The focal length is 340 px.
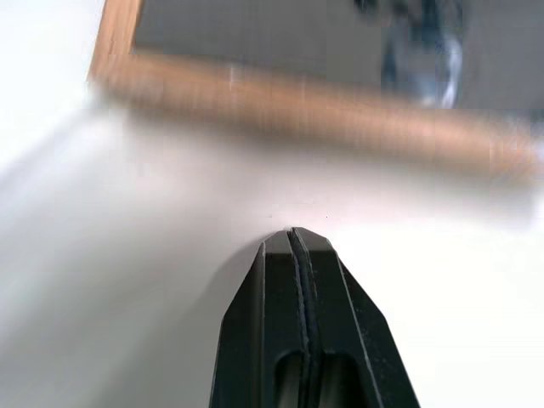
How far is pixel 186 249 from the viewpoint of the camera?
0.333ft

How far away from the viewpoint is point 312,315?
0.06m

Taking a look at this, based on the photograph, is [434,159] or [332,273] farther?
[434,159]

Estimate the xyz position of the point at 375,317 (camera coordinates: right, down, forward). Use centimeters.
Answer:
(2.0, 2.2, 6.4)

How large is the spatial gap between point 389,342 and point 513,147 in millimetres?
73

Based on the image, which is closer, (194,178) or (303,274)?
(303,274)

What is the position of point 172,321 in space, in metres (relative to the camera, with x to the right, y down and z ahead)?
(-0.027, 0.034, 0.096)

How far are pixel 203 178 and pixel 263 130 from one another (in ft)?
0.08

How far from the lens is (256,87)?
0.312ft

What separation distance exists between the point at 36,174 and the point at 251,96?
0.235 ft

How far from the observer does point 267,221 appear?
0.341 ft

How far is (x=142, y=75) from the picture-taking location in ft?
0.32

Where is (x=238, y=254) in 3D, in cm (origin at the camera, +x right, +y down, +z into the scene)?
(-0.9, 1.5, 10.2)

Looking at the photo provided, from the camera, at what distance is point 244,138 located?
4.01 inches

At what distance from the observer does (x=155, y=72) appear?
0.10m

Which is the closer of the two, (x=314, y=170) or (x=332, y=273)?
(x=332, y=273)

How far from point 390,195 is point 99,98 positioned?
97mm

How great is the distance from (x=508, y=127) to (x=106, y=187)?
0.12 meters

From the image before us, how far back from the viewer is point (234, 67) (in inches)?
3.77

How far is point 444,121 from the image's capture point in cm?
8.8
